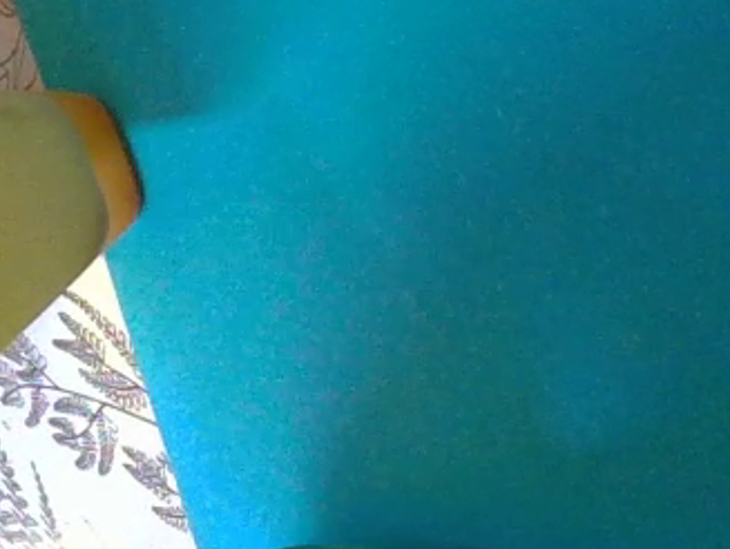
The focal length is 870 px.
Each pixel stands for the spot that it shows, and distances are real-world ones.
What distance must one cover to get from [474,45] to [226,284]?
0.131 feet

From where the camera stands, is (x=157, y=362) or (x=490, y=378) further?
(x=157, y=362)

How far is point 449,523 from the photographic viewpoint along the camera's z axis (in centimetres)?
7.6

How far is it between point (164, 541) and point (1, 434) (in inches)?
2.46

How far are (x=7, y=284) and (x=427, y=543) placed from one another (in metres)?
0.04

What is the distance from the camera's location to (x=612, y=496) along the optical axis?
0.06m

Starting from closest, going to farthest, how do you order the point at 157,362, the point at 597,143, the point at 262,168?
the point at 597,143
the point at 262,168
the point at 157,362

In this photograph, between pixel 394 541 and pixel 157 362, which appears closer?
pixel 394 541

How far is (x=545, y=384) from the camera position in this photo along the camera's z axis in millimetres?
63

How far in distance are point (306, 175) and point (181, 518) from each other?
0.224 ft

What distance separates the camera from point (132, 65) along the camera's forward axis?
0.09m

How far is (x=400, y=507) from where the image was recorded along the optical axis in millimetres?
80

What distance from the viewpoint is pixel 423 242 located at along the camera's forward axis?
66mm

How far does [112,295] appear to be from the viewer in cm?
11.1

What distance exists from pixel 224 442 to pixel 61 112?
4.3 centimetres

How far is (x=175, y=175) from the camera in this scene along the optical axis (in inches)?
3.42

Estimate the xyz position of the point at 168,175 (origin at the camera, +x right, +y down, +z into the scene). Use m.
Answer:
(-0.020, -0.010, 0.088)

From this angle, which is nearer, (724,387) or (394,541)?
(724,387)

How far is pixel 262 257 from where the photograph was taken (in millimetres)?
81

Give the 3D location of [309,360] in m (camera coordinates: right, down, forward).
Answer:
(-0.005, 0.008, 0.082)

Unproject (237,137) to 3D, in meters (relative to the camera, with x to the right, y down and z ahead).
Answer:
(-0.012, -0.012, 0.078)

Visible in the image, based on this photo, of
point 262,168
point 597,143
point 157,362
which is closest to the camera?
point 597,143

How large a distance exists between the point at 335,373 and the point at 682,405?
0.03 m
